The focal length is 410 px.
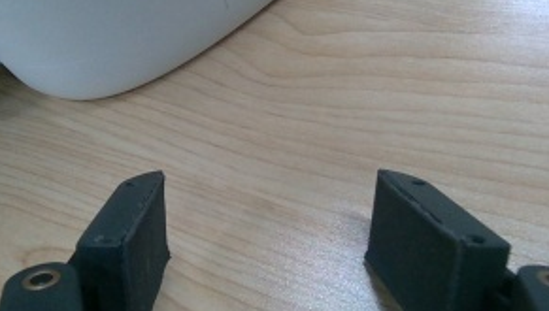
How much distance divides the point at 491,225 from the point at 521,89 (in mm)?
50

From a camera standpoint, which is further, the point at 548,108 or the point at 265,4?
the point at 265,4

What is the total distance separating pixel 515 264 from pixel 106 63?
0.14 meters

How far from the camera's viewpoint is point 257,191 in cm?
12.5

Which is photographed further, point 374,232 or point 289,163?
point 289,163

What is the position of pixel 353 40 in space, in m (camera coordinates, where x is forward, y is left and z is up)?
(0.159, -0.029, 0.043)

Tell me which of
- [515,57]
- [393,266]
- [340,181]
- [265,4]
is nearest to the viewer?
[393,266]

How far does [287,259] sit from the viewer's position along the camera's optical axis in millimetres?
112

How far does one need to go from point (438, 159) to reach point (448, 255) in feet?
0.20

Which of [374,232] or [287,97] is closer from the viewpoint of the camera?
[374,232]

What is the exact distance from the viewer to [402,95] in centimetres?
14.1

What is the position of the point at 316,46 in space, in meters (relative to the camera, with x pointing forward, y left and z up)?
(0.160, -0.015, 0.041)

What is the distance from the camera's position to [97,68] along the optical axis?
141 millimetres

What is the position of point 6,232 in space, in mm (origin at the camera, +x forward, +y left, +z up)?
(127, 90, -26)

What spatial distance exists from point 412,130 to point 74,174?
0.11 metres

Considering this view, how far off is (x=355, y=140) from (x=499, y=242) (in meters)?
0.07

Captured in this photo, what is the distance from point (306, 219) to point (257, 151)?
0.03 metres

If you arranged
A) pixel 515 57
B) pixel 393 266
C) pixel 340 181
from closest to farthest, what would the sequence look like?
pixel 393 266
pixel 340 181
pixel 515 57

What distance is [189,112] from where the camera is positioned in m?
0.15

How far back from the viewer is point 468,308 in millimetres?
68

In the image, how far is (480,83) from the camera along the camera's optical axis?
139mm

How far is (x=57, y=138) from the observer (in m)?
0.15

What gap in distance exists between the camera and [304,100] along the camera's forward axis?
5.69 inches
